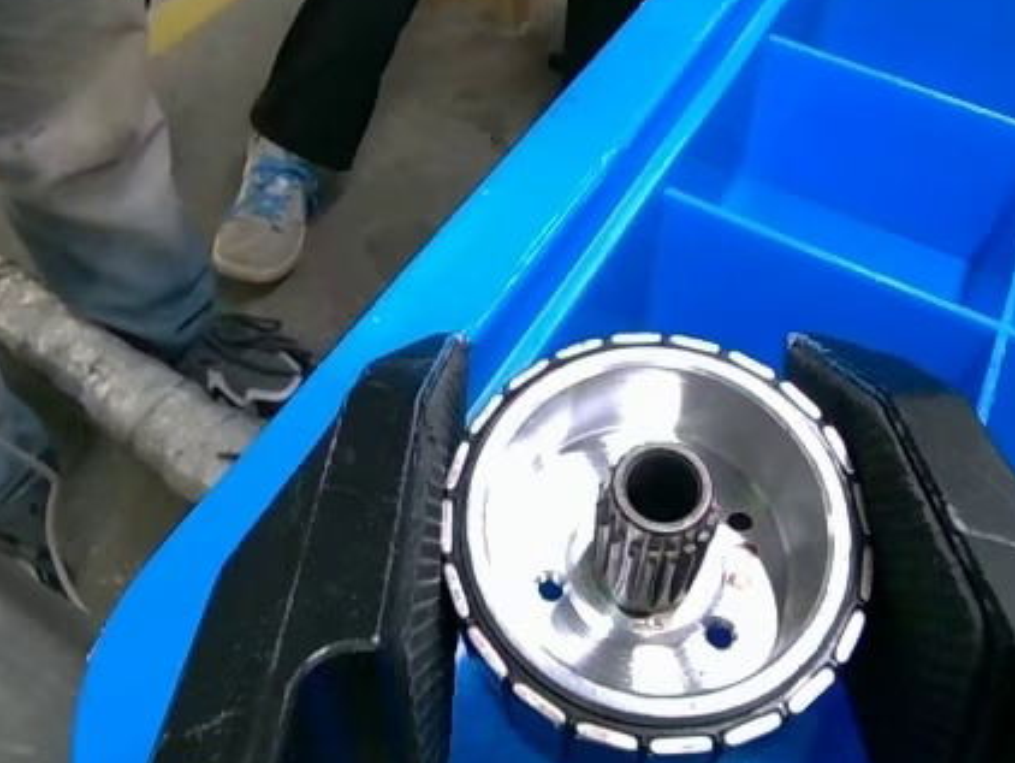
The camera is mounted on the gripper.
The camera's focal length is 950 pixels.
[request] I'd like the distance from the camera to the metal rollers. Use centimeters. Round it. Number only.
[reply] 7
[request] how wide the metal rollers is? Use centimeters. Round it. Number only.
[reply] 3
